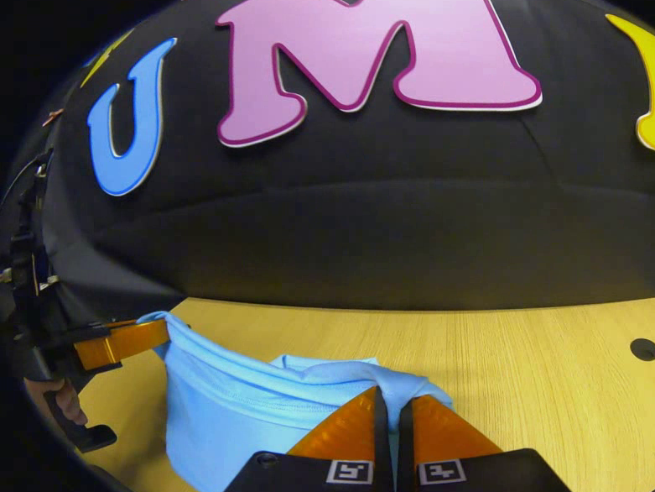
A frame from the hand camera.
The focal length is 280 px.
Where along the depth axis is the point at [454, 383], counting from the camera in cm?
About 22.9 centimeters
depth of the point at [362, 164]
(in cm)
About 27.1 centimeters
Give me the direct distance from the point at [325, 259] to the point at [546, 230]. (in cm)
About 27.9 centimeters
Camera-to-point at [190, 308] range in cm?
About 56.5 centimeters
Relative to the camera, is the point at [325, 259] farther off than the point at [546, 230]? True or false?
True
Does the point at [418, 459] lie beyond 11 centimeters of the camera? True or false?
False
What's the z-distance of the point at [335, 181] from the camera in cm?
About 29.1 centimeters
